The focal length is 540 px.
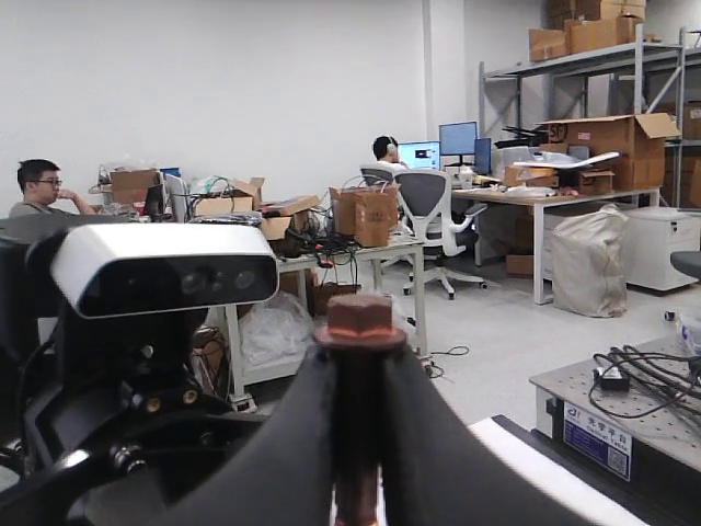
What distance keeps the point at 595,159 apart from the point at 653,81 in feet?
4.610

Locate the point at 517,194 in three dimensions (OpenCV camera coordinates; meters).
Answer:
(1.186, -0.323, 3.911)

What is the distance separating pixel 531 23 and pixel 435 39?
1.159 m

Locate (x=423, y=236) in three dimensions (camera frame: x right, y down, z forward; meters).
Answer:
(0.485, -0.018, 3.803)

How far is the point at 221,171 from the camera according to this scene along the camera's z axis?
161.92 inches

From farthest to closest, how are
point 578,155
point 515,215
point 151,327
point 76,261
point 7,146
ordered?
point 515,215 > point 578,155 > point 7,146 > point 151,327 > point 76,261

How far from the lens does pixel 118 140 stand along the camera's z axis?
377.2 centimetres

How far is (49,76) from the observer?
3542mm

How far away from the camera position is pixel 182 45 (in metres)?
3.884

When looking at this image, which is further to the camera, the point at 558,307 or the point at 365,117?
the point at 365,117

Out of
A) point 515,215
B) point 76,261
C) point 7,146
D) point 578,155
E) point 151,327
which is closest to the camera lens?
point 76,261

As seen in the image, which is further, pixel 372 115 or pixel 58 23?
pixel 372 115

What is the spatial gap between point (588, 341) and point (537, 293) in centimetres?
75.6

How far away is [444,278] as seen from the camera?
13.430 ft

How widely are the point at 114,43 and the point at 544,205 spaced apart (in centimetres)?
315.2

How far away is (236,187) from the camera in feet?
9.587

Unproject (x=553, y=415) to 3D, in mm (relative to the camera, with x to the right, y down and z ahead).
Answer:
(314, 281, 850)

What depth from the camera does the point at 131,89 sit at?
3.770 meters

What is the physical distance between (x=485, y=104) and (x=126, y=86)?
3155 millimetres

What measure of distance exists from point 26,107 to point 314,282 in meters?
2.245

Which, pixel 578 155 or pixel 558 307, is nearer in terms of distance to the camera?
pixel 558 307

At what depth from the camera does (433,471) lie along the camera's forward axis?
0.072m

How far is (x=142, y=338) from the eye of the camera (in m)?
0.197
